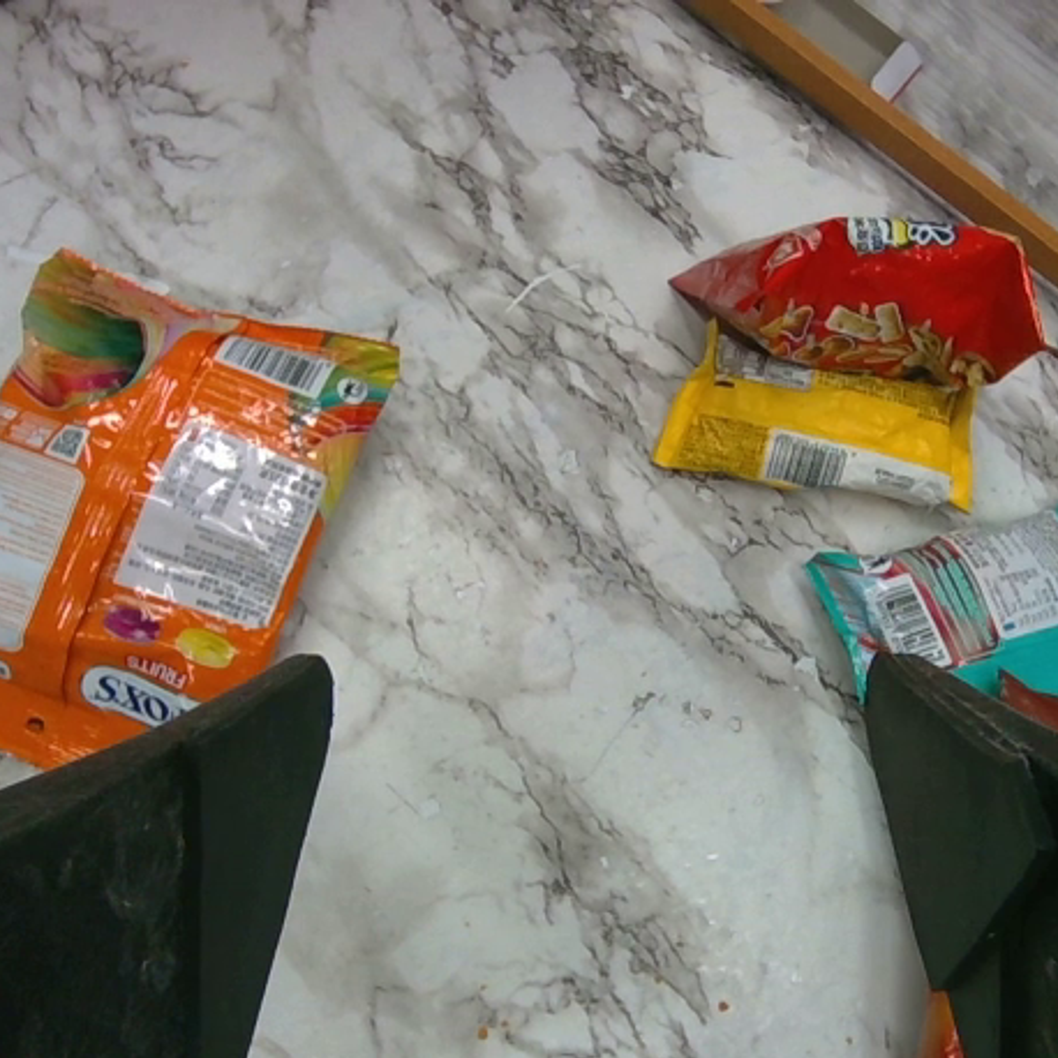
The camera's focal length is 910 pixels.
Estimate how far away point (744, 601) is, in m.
0.36
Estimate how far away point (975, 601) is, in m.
0.33
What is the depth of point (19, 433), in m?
0.29
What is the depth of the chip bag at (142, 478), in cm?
30.9
